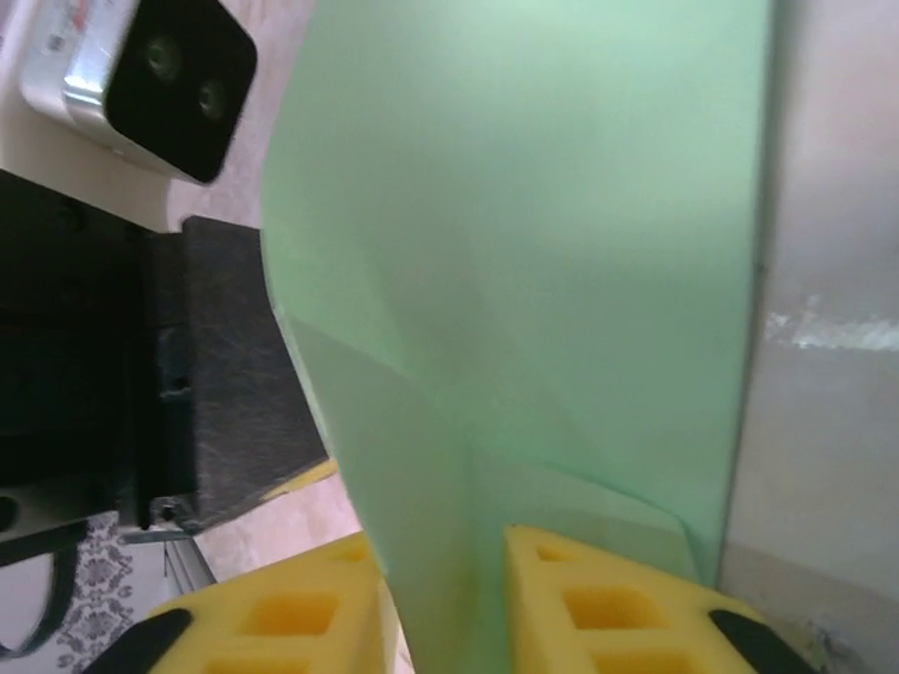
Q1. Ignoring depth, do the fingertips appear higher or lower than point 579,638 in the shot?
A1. higher

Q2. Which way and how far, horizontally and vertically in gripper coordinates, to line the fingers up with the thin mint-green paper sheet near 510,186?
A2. right: 1.0 cm / up: 5.5 cm

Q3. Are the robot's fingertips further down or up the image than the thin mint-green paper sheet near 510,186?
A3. down

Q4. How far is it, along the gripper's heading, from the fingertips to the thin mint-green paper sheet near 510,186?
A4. 2.9 cm

